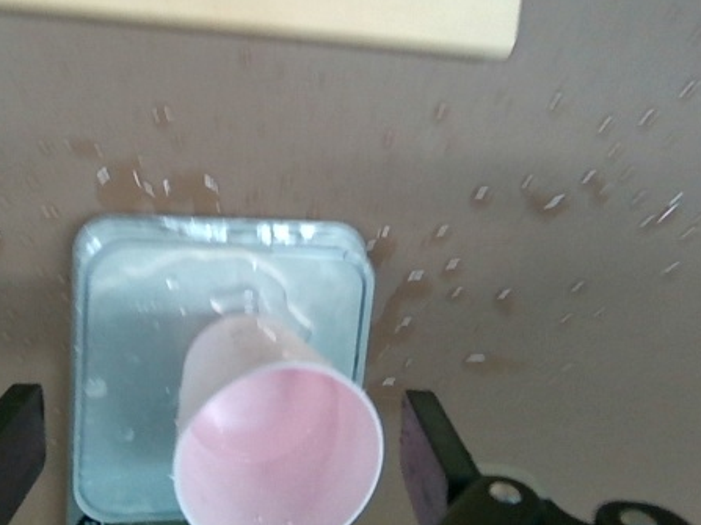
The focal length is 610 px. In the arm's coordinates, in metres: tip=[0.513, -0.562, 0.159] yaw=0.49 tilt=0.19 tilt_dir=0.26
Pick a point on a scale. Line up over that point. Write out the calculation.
Scale: at (154, 276)
Where the gripper would land: (190, 293)
Offset right in the image ≈ -0.016 m
Offset up in the image ≈ 0.008 m
Image right, in the arm's axes = (cos(yaw), sin(yaw)) = (cos(0.49), sin(0.49)) = (0.882, 0.471)
Image up, in the arm's axes = (-sin(yaw), cos(yaw)) = (-0.471, 0.882)
Move = offset right × image right + offset up × image up = -0.016 × (0.882, 0.471) + 0.008 × (-0.471, 0.882) = (-0.018, 0.000) m
New position = tip + move = (0.513, -0.562) + (-0.018, 0.000) = (0.495, -0.562) m
Distance to move = √((-0.018)² + 0.000²) = 0.018 m
Lined up to begin with (within 0.02 m)? 0.018 < 0.02, so yes
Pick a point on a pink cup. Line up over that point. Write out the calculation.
Pink cup: at (279, 436)
Where the gripper would land: (190, 293)
Offset right in the image ≈ 0.036 m
Offset up in the image ≈ -0.061 m
Image right, in the arm's axes = (cos(yaw), sin(yaw)) = (cos(0.49), sin(0.49)) = (0.882, 0.471)
Image up, in the arm's axes = (-sin(yaw), cos(yaw)) = (-0.471, 0.882)
Move = offset right × image right + offset up × image up = 0.036 × (0.882, 0.471) + (-0.061) × (-0.471, 0.882) = (0.060, -0.037) m
New position = tip + move = (0.513, -0.562) + (0.060, -0.037) = (0.573, -0.599) m
Distance to move = √(0.060² + (-0.037)²) = 0.070 m
Lined up to begin with (within 0.02 m)? 0.070 ≥ 0.02, so no
